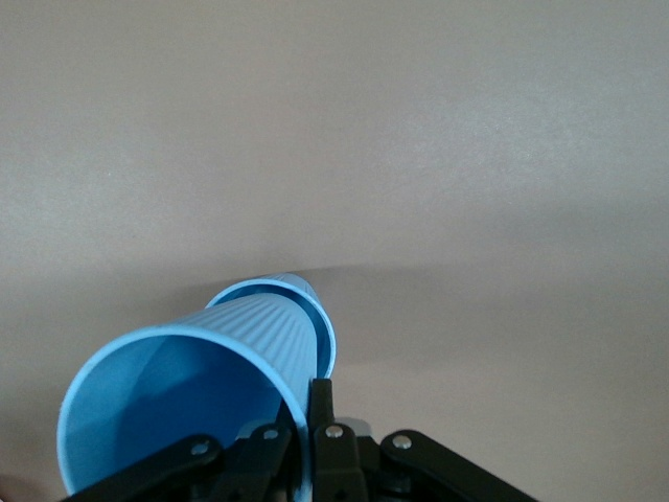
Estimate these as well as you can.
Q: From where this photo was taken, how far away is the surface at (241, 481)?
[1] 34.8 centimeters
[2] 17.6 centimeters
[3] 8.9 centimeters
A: 3
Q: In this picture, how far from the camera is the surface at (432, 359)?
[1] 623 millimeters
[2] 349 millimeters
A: 2
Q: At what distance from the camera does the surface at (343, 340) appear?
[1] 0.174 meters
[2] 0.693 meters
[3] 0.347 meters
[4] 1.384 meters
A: 3
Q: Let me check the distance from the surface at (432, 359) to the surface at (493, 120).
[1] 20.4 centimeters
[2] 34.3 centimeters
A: 1
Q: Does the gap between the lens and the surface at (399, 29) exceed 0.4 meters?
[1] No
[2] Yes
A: 1
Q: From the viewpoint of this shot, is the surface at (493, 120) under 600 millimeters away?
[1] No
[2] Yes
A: 2
